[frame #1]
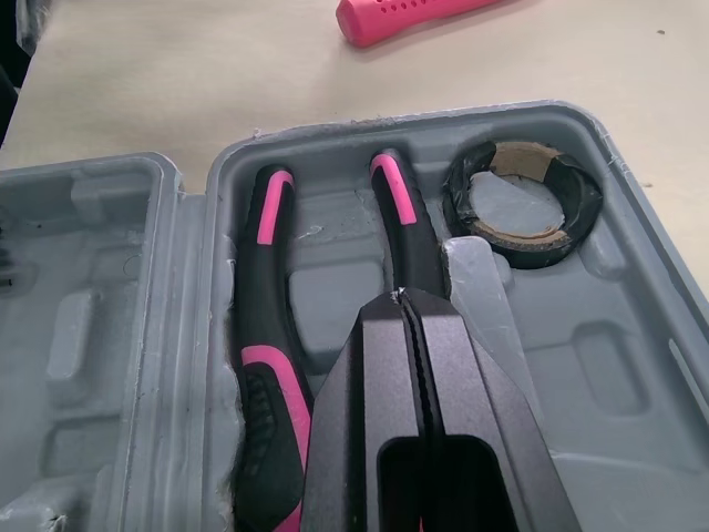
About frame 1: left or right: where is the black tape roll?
right

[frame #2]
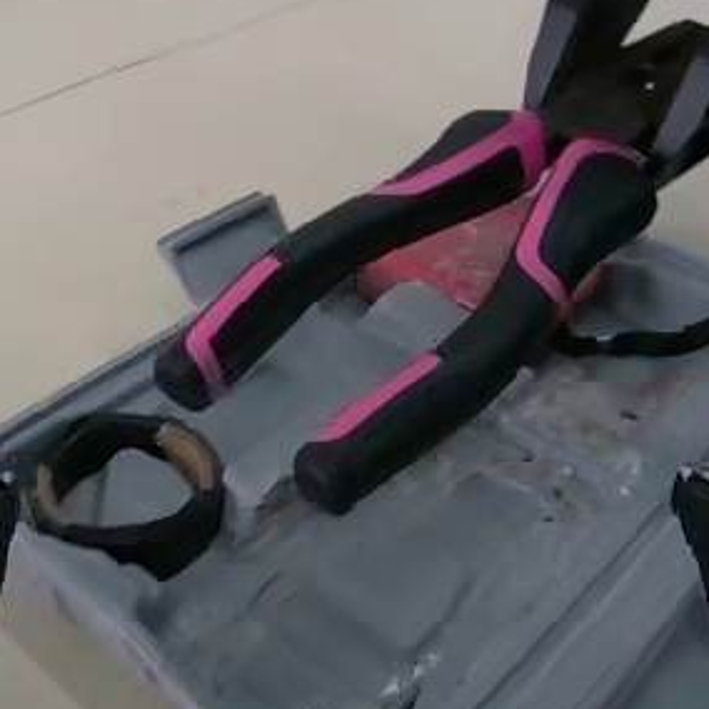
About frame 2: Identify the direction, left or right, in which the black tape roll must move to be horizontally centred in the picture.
right

